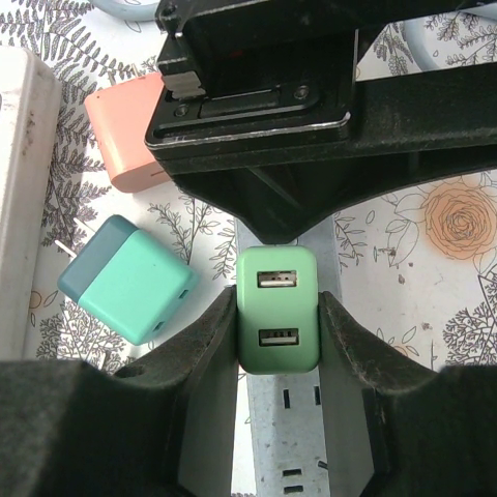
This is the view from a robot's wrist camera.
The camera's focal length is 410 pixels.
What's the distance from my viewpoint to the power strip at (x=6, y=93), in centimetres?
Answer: 18 centimetres
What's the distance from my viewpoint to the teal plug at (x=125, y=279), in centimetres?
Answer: 17 centimetres
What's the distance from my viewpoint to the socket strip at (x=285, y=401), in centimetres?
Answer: 17 centimetres
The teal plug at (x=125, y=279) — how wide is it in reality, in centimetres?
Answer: 5 centimetres
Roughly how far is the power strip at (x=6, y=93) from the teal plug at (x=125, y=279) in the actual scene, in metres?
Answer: 0.10 metres
